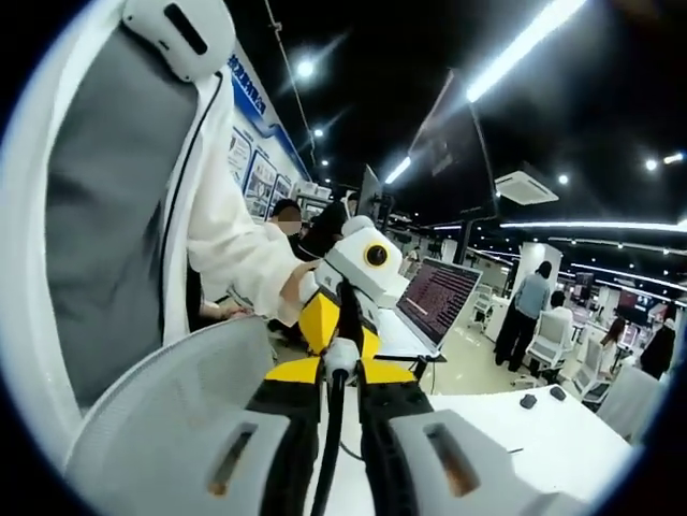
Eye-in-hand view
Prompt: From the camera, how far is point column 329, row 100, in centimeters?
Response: about 239.5 cm

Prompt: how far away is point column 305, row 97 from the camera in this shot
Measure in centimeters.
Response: about 236.3 cm

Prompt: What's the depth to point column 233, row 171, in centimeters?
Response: about 201.0 cm

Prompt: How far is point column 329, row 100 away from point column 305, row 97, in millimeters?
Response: about 314 mm

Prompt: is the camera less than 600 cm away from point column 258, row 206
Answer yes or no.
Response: yes

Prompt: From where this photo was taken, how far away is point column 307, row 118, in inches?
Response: about 115.0 in

